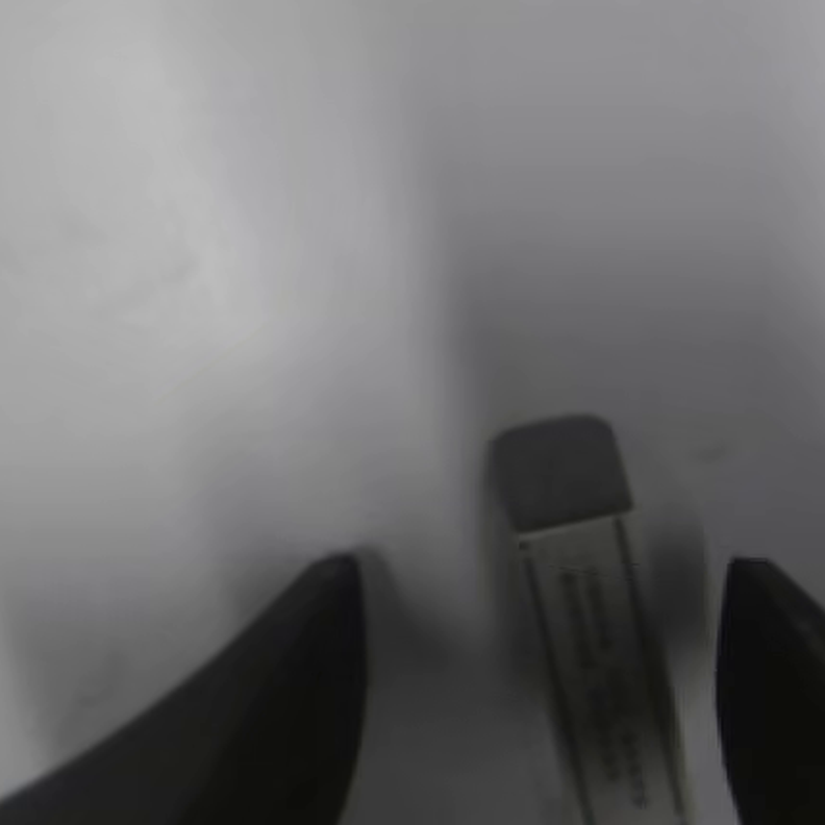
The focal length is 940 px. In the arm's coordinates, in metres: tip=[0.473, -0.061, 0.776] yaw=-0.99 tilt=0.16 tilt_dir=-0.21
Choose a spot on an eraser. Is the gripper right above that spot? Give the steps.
Eraser: pixel (593, 679)
Spot straight below the gripper: (537, 623)
Offset right in the picture ~ 0.007 m
Offset up in the picture ~ -0.008 m
Picture right, in the arm's axes = (cos(yaw), sin(yaw)) = (cos(-0.99), sin(-0.99)) = (0.549, -0.836)
Picture up, in the arm's axes = (-sin(yaw), cos(yaw)) = (0.836, 0.549)
Move = offset right * picture right + offset up * picture up = 0.007 * (0.549, -0.836) + (-0.008) * (0.836, 0.549) = (-0.003, -0.010) m
New position = tip + move = (0.473, -0.061) + (-0.003, -0.010) = (0.470, -0.071) m
Length of the move = sqrt((-0.003)**2 + (-0.010)**2) = 0.010 m
Lined up (within 0.02 m)? 0.010 < 0.02, so yes
